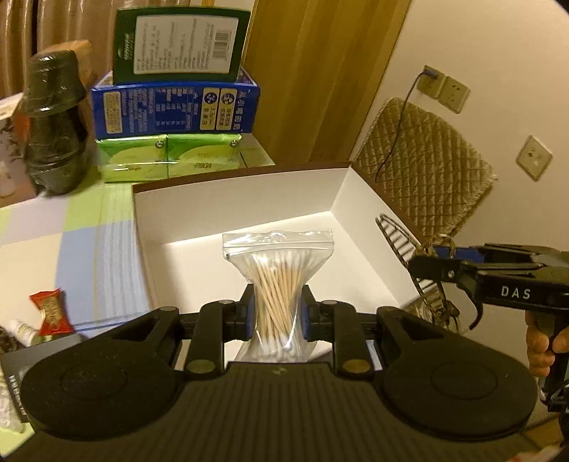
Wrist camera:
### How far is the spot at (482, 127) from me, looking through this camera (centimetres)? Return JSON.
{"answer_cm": 52.0}

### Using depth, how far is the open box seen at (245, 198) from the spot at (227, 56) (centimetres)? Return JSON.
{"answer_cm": 22.5}

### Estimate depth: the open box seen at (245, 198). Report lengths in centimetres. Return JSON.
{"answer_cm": 37.5}

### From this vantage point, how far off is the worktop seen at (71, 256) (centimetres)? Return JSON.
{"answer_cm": 30.5}

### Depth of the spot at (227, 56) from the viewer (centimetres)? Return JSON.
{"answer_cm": 33.9}

